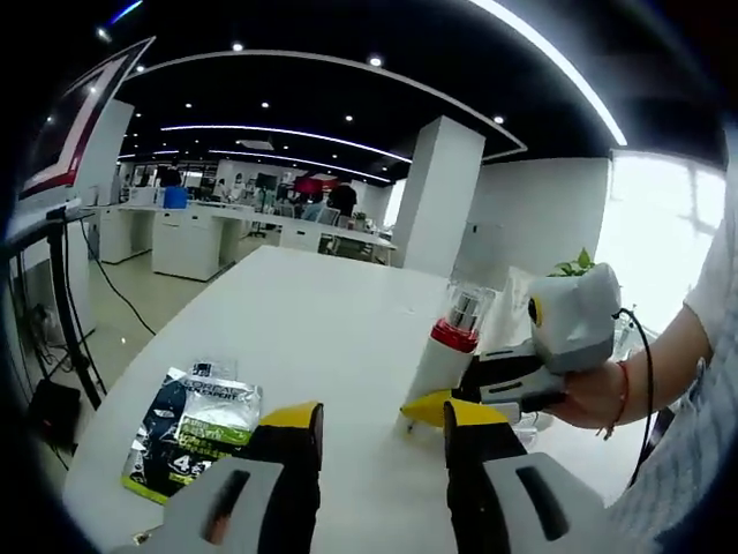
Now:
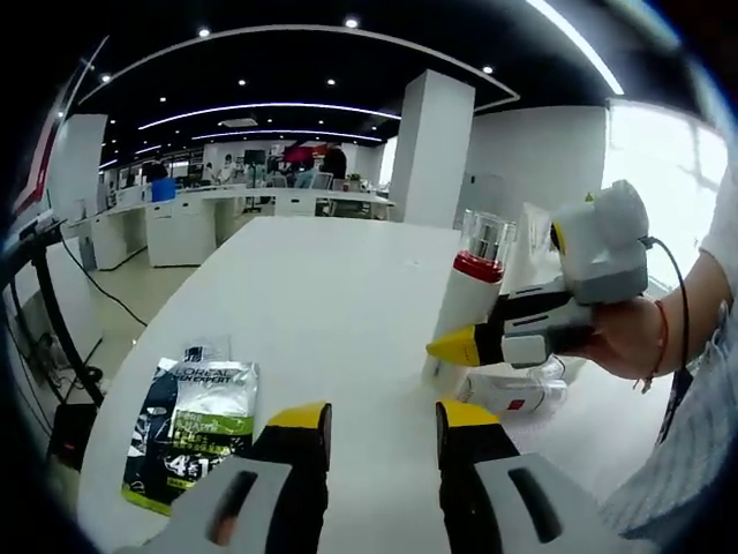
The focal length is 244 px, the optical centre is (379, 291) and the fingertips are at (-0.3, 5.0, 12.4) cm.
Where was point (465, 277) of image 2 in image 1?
[440, 346]
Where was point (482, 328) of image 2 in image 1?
[455, 393]
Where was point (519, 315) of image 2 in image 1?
[492, 380]
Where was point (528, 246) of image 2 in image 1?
[511, 306]
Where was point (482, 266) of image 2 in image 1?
[458, 336]
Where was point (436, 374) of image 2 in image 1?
[409, 431]
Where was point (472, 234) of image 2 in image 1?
[451, 304]
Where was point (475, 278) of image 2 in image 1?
[450, 347]
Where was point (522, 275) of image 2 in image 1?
[502, 333]
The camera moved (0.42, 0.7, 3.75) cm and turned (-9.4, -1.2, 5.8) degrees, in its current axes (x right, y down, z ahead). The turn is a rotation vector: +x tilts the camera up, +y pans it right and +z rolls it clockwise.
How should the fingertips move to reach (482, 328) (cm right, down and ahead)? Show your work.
Match in image 1: (455, 393)
Lens distortion: too large to triangulate
Estimated depth ≈ 16.7 cm
Right of the camera ≈ 7.6 cm
Down from the camera ≈ 2.7 cm
From the fingertips = (right, down, depth) - fingertips = (7.6, 2.7, 16.7) - (-0.3, 5.0, 12.4) = (7.9, -2.3, 4.3) cm
Would the fingertips close on that exact spot? no
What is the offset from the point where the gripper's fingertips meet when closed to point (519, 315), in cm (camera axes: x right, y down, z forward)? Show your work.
Match in image 1: (492, 380)
Lens distortion: too large to triangulate
Estimated depth ≈ 19.4 cm
Right of the camera ≈ 12.6 cm
Down from the camera ≈ 2.2 cm
From the fingertips = (right, down, depth) - fingertips = (12.6, 2.2, 19.4) - (-0.3, 5.0, 12.4) = (12.9, -2.8, 7.0) cm
Would the fingertips close on that exact spot? no
